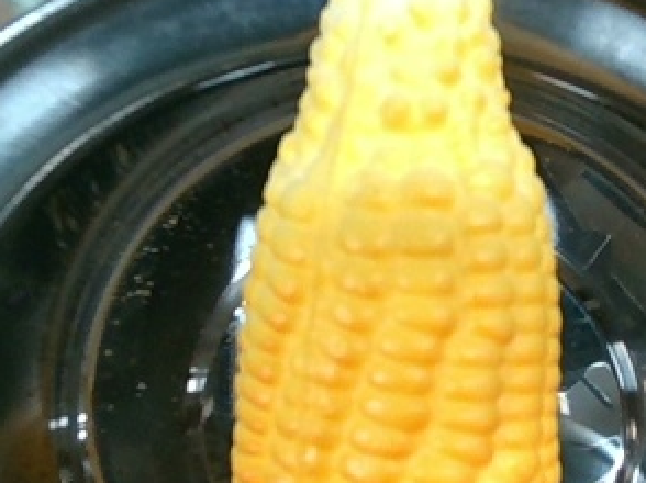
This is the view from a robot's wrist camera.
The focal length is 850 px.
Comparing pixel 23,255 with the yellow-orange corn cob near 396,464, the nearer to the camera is the yellow-orange corn cob near 396,464.
